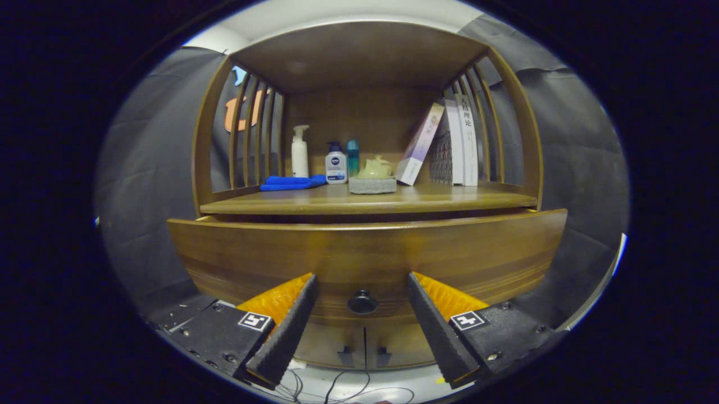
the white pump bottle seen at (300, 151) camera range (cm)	45.9
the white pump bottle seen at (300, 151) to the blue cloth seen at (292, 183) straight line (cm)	12.1
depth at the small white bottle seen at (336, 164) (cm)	50.3
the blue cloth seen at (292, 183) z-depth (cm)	40.7
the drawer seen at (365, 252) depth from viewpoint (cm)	14.9
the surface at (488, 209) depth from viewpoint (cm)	19.2
